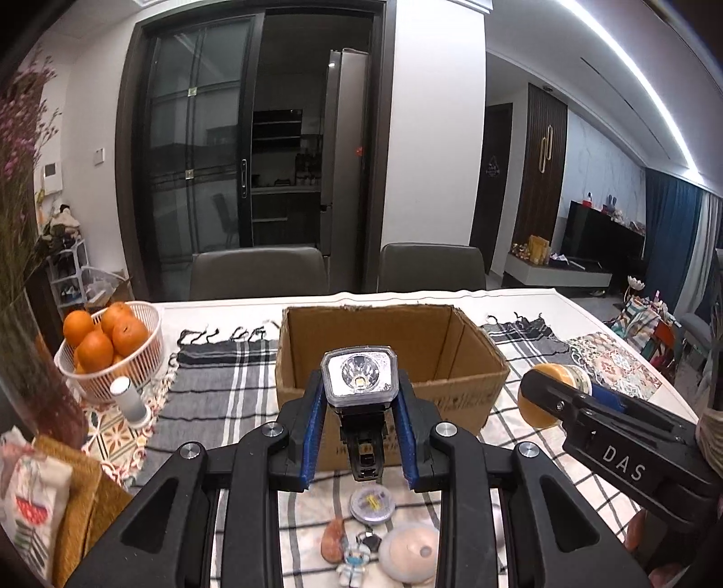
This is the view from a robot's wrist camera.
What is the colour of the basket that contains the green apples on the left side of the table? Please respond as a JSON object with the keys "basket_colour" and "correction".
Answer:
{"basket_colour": "white", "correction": "The basket contains orange-coloured fruit that appear to be oranges, not green apples."}
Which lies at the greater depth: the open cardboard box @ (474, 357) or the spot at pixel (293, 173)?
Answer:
The spot at pixel (293, 173).
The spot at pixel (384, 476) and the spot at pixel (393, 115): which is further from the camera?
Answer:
The spot at pixel (393, 115).
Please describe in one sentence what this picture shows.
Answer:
The picture shows a wide-angle indoor view of two black grippers working over a dining table, which is covered with patterned cloths and holds an open cardboard box, a basket of fruit and several small objects.
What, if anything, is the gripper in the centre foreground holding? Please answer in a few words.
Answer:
A black light with a clear lens.
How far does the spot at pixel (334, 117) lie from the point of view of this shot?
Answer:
136 cm.
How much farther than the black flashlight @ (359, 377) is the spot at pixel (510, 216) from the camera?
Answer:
247 cm.
